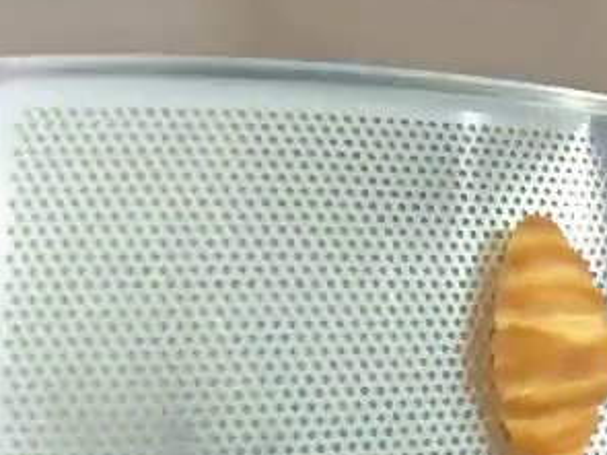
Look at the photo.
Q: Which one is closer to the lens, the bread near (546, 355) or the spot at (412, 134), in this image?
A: the bread near (546, 355)
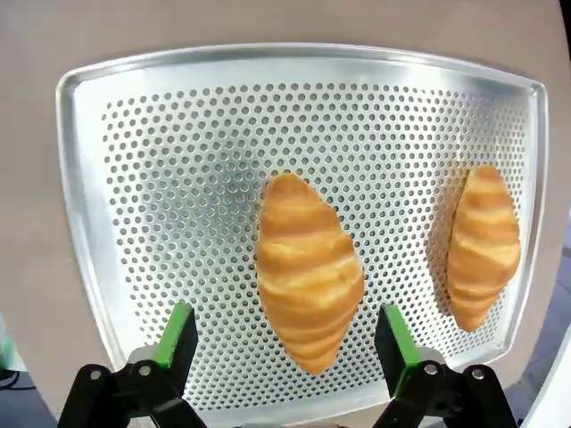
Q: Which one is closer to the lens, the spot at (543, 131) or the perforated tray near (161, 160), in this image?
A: the perforated tray near (161, 160)
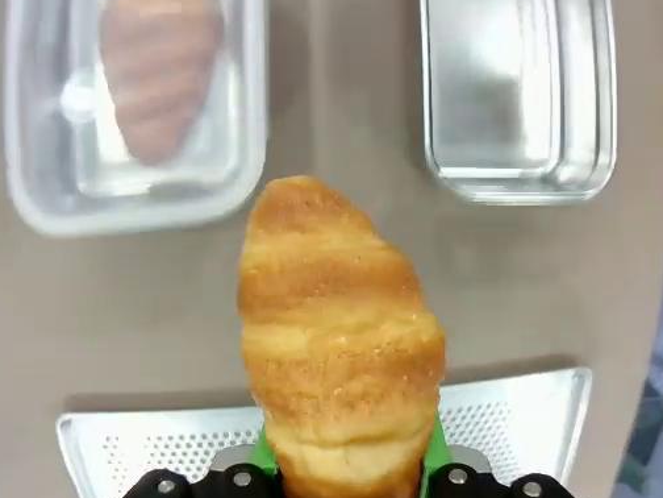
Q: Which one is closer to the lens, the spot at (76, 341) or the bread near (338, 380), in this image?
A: the bread near (338, 380)
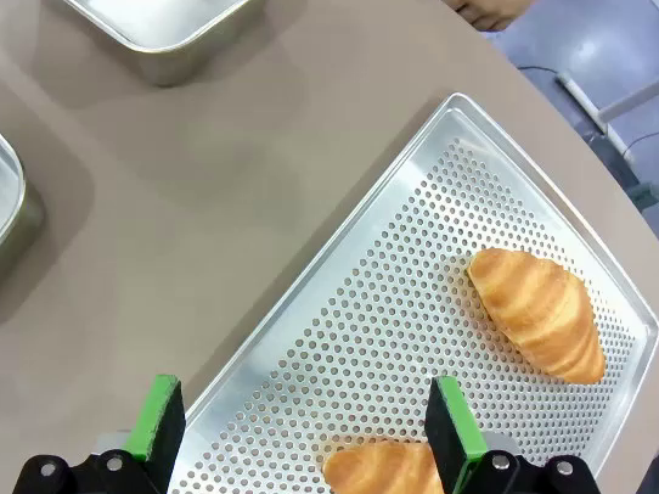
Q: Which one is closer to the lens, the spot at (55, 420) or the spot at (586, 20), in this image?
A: the spot at (55, 420)
